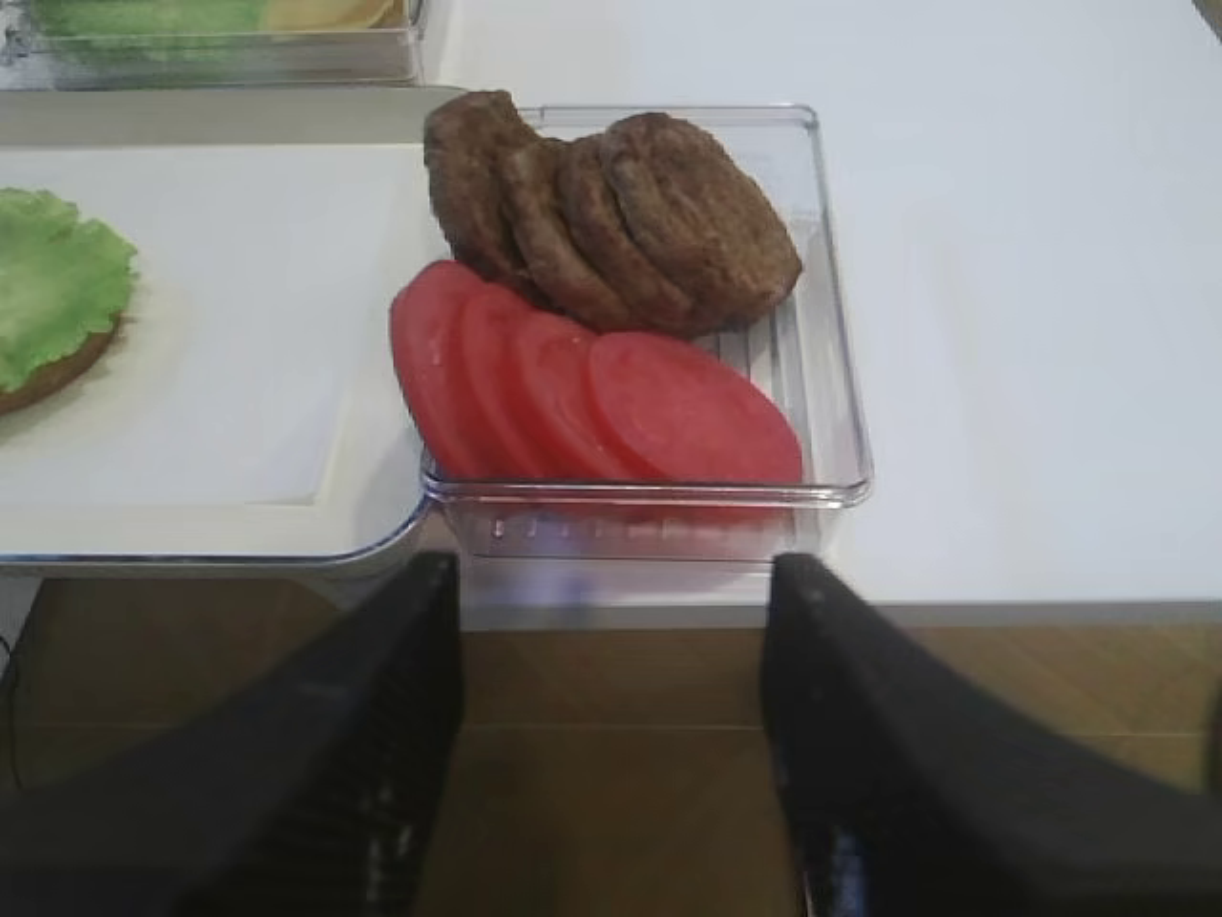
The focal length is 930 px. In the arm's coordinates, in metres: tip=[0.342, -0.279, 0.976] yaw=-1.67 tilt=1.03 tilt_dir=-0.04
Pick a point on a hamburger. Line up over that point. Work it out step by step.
Hamburger: pixel (56, 369)
Spot straight below the gripper: (669, 883)
Error right in the image ≈ -0.213 m
Error up in the image ≈ 0.169 m
Image right, in the arm's axes = (cos(yaw), sin(yaw)) = (cos(-1.67), sin(-1.67)) = (-0.099, -0.995)
Image up, in the arm's axes = (-sin(yaw), cos(yaw)) = (0.995, -0.099)
Move = error right × image right + error up × image up = -0.213 × (-0.099, -0.995) + 0.169 × (0.995, -0.099) = (0.189, 0.195) m
Target = tip + move = (0.342, -0.279) + (0.189, 0.195) = (0.531, -0.084) m
Distance to move = √(0.189² + 0.195²) = 0.272 m
Already lined up (within 0.02 m)? 0.272 ≥ 0.02, so no
